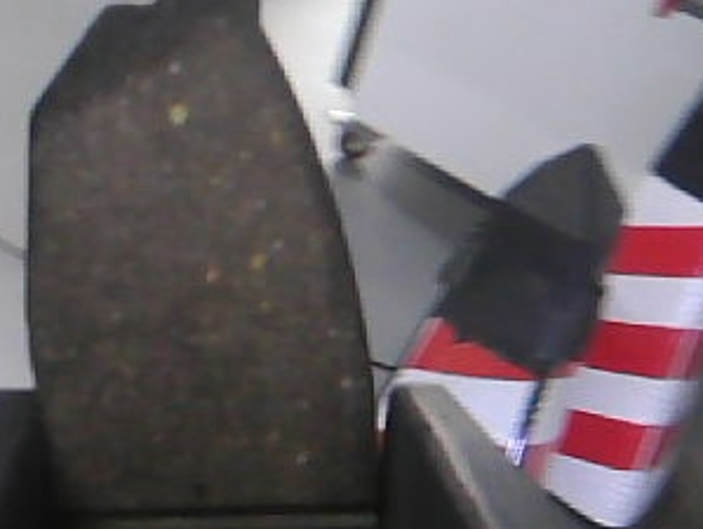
The point at (424, 111) nearer to the lens than the point at (574, 205)? No
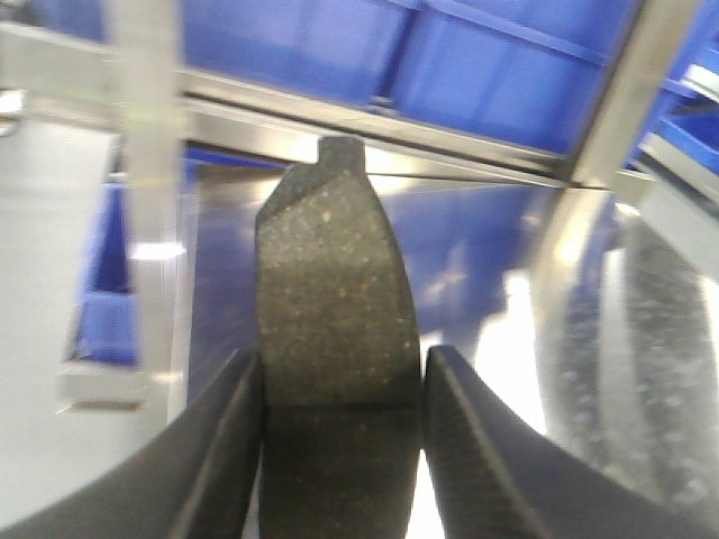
The point at (106, 425) nearer to the lens than the point at (500, 23)? No
